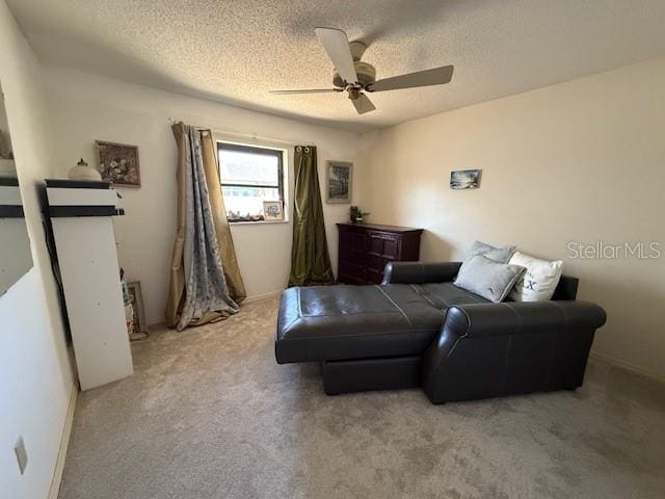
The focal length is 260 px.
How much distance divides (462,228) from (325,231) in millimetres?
1792

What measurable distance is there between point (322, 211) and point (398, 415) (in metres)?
2.69

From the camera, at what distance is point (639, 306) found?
6.44ft

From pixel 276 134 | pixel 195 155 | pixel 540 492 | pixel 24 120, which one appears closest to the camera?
pixel 540 492

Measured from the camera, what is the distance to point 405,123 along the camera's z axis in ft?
11.2

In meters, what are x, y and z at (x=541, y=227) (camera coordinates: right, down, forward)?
(1.91, -0.20, 2.38)

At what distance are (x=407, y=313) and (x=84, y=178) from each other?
2.32m

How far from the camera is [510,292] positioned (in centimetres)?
206

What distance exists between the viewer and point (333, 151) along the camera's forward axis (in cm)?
374

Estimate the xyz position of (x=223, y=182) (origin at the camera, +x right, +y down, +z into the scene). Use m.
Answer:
(-1.28, -0.79, 3.08)

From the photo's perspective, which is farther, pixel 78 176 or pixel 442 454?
pixel 78 176

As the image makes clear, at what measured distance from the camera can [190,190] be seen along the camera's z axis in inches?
101

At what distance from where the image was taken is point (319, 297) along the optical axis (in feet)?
6.89

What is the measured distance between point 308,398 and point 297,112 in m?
2.92

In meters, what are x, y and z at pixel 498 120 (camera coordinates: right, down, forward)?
(1.63, -1.27, 2.56)

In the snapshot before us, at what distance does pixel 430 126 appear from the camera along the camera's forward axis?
10.3 feet

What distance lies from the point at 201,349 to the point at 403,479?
1772 mm

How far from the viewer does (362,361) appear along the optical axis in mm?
1679

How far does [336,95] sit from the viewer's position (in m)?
2.49

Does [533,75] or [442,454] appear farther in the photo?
[533,75]

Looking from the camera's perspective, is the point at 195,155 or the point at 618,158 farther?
the point at 195,155

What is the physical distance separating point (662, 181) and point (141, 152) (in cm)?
414

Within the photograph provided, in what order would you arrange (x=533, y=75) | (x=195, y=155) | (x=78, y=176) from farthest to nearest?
(x=195, y=155)
(x=533, y=75)
(x=78, y=176)
